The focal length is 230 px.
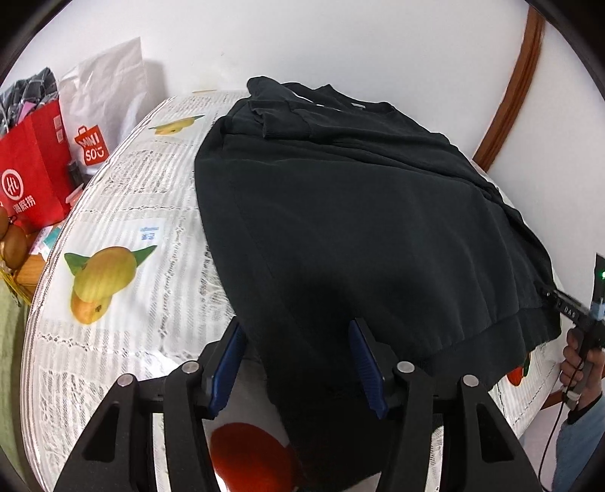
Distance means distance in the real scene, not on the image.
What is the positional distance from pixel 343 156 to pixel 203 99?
318 mm

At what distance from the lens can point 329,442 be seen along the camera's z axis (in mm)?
89

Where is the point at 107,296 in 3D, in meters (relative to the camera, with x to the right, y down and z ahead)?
(-0.121, 0.024, 0.110)

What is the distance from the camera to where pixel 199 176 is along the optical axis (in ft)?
0.594

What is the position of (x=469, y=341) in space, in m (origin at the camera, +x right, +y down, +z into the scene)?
(0.130, 0.062, 0.131)

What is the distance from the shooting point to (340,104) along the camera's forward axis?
16.58 inches

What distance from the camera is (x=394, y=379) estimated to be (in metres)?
0.068

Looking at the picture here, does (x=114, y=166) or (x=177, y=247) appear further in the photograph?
(x=114, y=166)

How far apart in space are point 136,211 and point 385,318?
0.671ft

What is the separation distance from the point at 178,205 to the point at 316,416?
179mm

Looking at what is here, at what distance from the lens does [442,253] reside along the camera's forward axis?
17.1 centimetres

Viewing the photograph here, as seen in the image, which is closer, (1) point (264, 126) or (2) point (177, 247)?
(2) point (177, 247)

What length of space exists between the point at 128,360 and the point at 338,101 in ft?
1.837

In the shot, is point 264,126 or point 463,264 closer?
point 463,264

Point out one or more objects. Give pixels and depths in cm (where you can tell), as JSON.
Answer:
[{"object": "table", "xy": [125, 212], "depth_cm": 15.3}, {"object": "red paper bag", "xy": [34, 178]}, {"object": "plain white wall", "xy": [340, 42]}, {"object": "wicker basket", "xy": [15, 288]}, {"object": "white shopping bag", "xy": [110, 95]}]

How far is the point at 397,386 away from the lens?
66 mm

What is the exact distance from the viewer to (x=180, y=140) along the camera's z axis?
232 millimetres

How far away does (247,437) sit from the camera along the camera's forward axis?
8.7cm
